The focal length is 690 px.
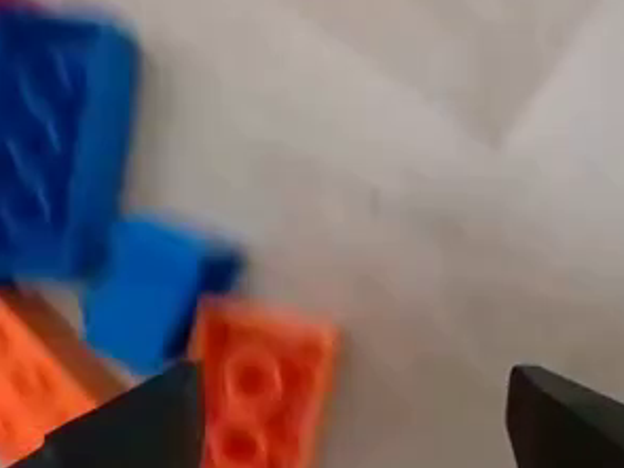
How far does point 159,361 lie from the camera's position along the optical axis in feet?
0.510

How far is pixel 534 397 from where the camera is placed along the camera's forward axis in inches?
3.74

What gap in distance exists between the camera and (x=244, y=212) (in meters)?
0.181

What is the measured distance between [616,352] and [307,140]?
92mm

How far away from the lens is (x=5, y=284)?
180 millimetres

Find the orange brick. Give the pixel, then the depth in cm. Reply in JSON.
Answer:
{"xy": [248, 439], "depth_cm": 15.7}

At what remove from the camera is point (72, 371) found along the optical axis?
0.172 m

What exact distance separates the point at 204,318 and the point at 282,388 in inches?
0.94

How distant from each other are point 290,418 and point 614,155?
0.098 metres

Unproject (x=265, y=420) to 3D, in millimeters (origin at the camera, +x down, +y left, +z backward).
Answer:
(43, 11, -156)

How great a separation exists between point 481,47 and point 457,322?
0.221 feet

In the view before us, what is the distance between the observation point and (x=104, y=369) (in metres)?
0.183

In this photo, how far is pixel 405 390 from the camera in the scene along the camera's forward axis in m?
0.172

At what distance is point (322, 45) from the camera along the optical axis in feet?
0.580

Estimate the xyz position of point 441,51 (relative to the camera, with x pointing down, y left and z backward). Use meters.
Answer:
(-0.045, -0.032, -0.171)
